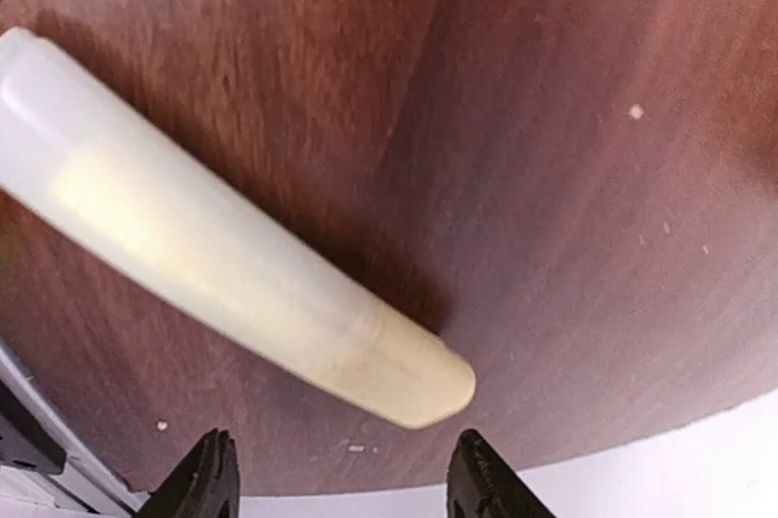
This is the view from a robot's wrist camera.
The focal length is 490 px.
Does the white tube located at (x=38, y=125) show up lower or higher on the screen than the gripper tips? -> Higher
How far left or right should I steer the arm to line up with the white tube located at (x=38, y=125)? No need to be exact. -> Left 4 cm
